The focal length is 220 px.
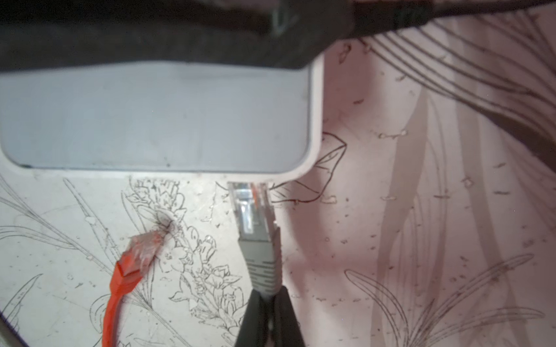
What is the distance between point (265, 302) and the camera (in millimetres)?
83

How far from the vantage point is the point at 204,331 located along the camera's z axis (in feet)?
0.424

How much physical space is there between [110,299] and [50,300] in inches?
2.32

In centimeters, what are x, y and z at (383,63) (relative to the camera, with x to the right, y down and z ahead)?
(3.6, -3.5, 7.8)

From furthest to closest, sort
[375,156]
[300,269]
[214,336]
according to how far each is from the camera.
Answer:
[214,336]
[300,269]
[375,156]

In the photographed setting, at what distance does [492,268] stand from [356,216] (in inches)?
2.36

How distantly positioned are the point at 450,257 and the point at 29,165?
0.152 metres

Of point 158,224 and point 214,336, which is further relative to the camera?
point 214,336

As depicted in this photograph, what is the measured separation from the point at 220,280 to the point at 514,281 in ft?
0.432

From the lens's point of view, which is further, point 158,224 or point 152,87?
point 158,224

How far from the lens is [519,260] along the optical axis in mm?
96

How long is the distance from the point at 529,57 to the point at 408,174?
0.047 metres

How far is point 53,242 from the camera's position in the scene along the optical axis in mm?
122

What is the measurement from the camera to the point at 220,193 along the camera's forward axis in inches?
3.93

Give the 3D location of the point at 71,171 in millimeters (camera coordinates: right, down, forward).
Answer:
(-57, 0, 58)

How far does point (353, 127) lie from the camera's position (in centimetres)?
8.6

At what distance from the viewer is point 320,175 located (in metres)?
0.093

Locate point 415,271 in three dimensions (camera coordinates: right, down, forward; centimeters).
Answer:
(6.1, 4.1, 10.2)

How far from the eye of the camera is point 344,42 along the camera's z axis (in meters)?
0.077

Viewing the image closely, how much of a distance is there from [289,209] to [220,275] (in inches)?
2.03

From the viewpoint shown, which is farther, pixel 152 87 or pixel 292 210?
pixel 292 210

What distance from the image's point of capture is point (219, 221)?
104 millimetres

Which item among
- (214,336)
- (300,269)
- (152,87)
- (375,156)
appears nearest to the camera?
(152,87)
